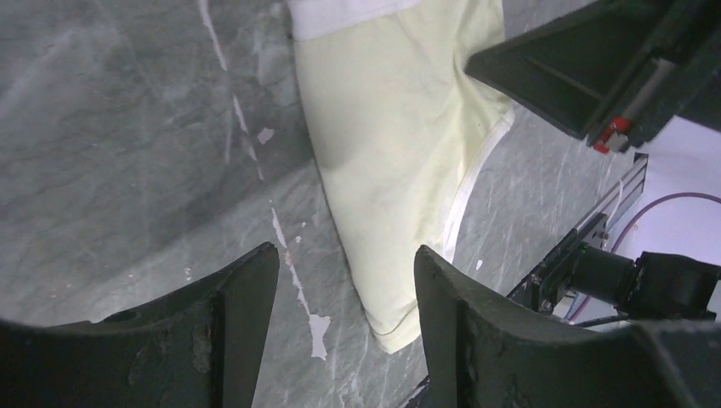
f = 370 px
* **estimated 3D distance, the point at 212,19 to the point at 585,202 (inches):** 19.7
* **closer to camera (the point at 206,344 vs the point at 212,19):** point at 206,344
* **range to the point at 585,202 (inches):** 19.2
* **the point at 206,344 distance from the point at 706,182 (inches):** 30.5
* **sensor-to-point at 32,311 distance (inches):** 5.4
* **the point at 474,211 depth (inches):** 12.4
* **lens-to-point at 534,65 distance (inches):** 8.0
